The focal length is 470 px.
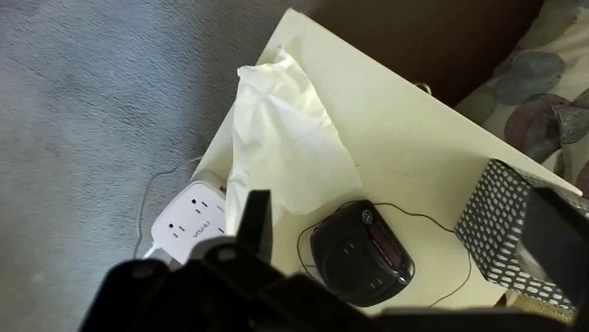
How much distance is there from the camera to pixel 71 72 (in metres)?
1.283

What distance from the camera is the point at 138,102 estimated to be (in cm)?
129.8

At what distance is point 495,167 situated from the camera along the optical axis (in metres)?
0.589

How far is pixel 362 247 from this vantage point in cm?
59.9

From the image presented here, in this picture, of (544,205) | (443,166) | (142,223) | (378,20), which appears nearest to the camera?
(544,205)

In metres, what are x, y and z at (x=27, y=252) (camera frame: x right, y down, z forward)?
(-0.788, 0.255, 1.434)

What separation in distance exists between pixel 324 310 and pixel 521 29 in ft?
4.327

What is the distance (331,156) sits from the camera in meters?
0.603

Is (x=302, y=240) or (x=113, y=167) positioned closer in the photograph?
(x=302, y=240)

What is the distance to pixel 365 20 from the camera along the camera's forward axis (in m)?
1.220

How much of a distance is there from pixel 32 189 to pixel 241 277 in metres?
1.465

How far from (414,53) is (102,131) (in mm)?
880

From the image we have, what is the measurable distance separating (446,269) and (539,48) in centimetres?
64.8

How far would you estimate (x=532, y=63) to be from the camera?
3.324ft

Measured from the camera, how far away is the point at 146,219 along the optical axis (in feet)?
4.566

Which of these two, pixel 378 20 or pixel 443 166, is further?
pixel 378 20

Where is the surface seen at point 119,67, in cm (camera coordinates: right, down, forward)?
(-47.1, -26.6, 127.5)

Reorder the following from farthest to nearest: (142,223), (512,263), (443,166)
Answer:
1. (142,223)
2. (443,166)
3. (512,263)

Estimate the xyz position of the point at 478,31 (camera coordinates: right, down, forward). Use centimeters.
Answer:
(48.5, -35.4, 121.2)

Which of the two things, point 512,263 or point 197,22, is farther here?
point 197,22

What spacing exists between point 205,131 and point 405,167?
0.814 m

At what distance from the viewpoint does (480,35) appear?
121.4 centimetres

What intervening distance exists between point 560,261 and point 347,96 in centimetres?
46.1
